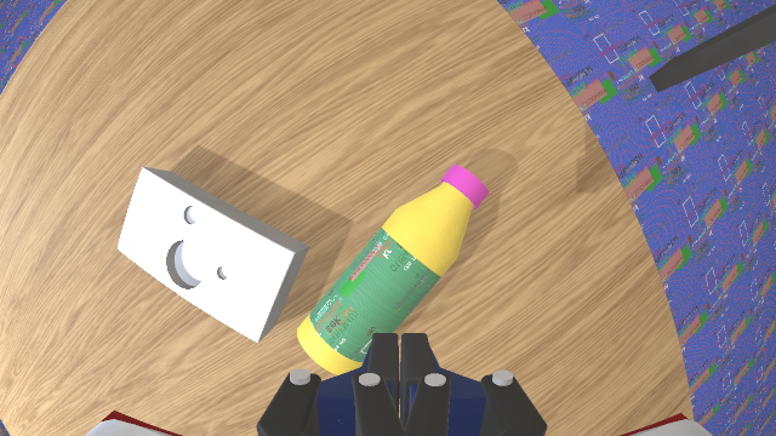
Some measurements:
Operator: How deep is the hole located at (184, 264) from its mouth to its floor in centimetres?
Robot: 1 centimetre
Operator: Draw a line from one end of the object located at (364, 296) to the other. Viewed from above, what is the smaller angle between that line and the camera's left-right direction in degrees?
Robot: 50°
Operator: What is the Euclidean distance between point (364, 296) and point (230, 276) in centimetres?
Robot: 9 centimetres
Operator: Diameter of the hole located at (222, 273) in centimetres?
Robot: 1 centimetre
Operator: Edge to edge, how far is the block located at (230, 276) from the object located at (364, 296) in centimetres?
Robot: 2 centimetres
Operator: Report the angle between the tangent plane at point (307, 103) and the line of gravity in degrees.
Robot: 90°
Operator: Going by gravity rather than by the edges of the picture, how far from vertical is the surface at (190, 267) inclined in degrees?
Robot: 90°
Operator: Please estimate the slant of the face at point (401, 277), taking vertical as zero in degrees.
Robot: 85°
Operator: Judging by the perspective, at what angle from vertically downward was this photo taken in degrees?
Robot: 1°
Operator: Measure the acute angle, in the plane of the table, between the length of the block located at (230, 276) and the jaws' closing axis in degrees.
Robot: 25°
